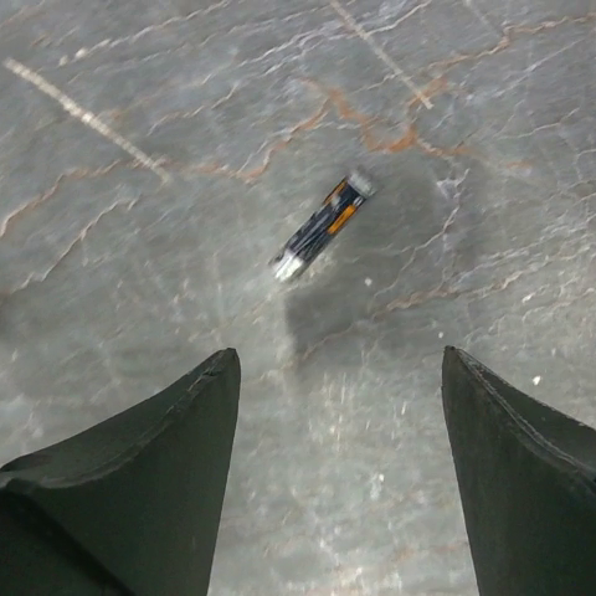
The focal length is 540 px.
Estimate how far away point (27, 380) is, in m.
0.208
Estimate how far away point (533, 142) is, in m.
0.159
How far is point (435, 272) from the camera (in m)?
0.172
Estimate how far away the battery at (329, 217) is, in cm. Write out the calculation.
Actual span ≈ 4.5 cm
Endpoints: (276, 278), (366, 176)
Apparent span = √((366 - 276)² + (278 - 176)²) = 136 px
Depth = focal length · actual span / apparent span = 540 · 4.5 / 136 = 17.9 cm
